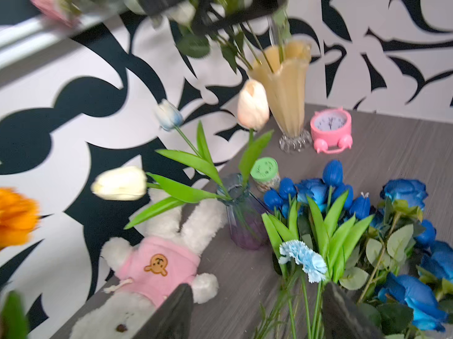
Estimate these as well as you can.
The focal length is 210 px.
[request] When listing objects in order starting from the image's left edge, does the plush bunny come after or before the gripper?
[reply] before
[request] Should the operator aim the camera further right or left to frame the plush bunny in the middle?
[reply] left
